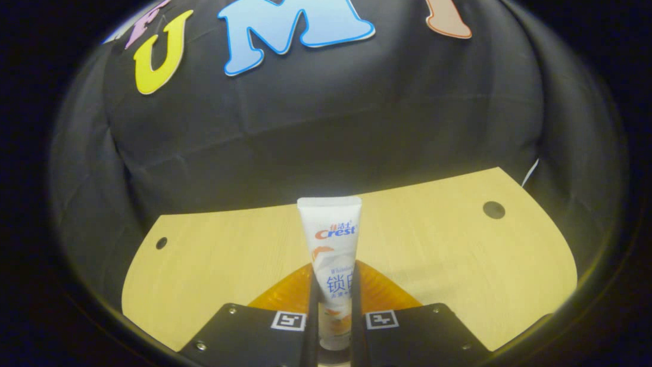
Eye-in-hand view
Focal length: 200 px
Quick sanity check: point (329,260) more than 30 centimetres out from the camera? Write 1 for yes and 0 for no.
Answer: 0
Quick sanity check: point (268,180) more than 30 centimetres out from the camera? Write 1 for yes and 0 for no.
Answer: 1
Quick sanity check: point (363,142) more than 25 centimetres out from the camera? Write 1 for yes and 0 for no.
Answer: 1
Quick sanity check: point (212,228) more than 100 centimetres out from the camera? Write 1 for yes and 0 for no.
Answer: 0
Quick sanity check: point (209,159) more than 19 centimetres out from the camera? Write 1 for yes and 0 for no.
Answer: 1
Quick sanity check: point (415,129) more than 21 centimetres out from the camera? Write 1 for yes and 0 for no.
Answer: 1
